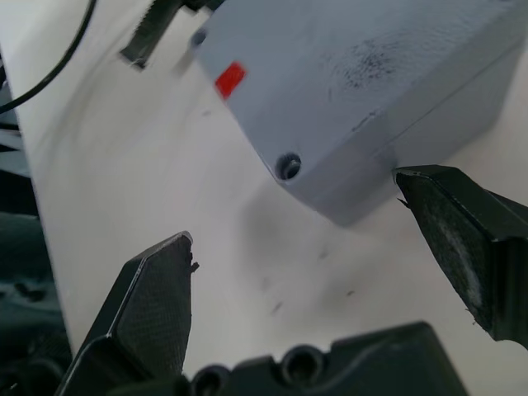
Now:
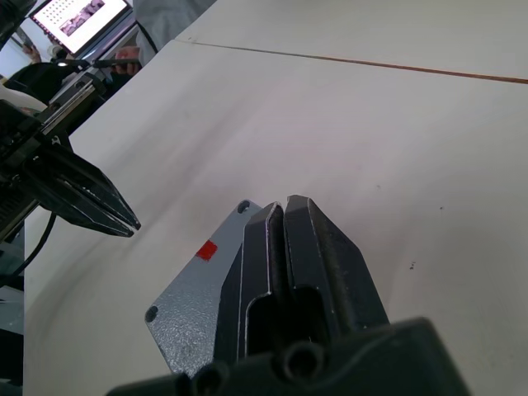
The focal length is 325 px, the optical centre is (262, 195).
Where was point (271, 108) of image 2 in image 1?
out of view
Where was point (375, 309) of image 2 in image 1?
on the gripper
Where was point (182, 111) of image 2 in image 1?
out of view
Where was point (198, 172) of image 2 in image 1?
out of view
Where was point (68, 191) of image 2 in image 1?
out of view
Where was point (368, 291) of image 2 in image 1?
on the gripper
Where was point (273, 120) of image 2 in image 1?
out of view
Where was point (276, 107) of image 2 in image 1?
out of view
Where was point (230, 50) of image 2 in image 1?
out of view
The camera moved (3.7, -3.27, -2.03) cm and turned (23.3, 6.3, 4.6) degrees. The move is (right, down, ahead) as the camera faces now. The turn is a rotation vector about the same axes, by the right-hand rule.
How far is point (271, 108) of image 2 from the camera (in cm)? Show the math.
Match in image 1: out of view, so can't triangulate
Estimated depth ~ 28.4 cm
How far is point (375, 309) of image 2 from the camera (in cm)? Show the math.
Match in image 1: it moves with the camera, so can't triangulate
Estimated depth ~ 6.0 cm
